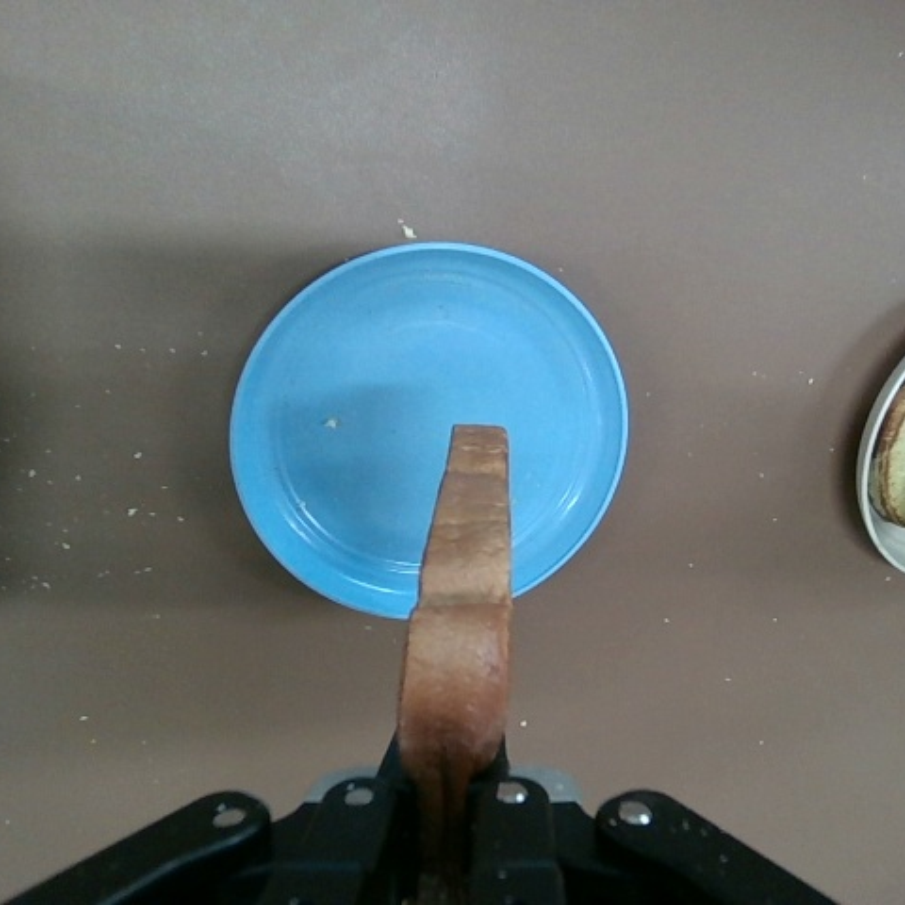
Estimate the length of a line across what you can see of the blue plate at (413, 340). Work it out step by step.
Actual size ≈ 19.6 cm
Edge pixels: (232, 467), (623, 386)
Apparent size = √((623 − 232)² + (467 − 386)²) = 399 px
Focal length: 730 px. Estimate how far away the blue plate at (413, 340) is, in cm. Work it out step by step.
Depth = focal length × actual size ÷ apparent size = 730 × 19.6 ÷ 399 = 35.9 cm
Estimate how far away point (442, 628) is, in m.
0.129
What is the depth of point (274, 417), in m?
0.351
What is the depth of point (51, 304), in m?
0.320
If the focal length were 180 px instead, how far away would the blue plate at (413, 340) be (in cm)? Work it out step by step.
Depth = focal length × actual size ÷ apparent size = 180 × 19.6 ÷ 399 = 8.8 cm
